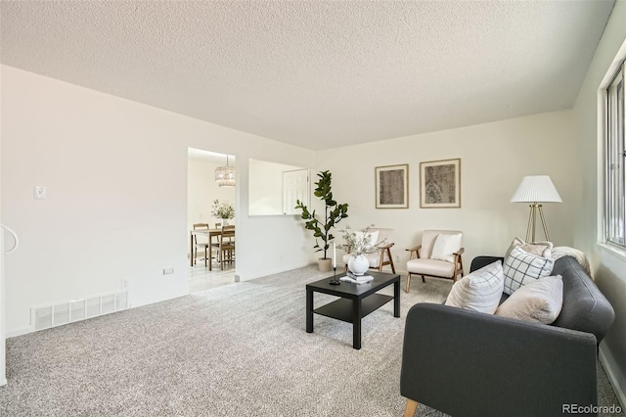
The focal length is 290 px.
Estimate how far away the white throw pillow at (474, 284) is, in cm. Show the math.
Endpoints: (448, 293), (502, 293)
Real span ~ 29.6 cm
Span in the image = 502 - 448 = 54 px
Distance = focal length * real span / span in the image = 290 * 29.6 / 54 = 159.0 cm
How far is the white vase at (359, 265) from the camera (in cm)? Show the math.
Endpoints: (347, 264), (369, 264)
Real span ~ 23.2 cm
Span in the image = 369 - 347 = 22 px
Distance = focal length * real span / span in the image = 290 * 23.2 / 22 = 305.8 cm
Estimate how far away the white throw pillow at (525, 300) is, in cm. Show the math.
Endpoints: (498, 306), (562, 306)
Real span ~ 31.8 cm
Span in the image = 562 - 498 = 64 px
Distance = focal length * real span / span in the image = 290 * 31.8 / 64 = 144.1 cm
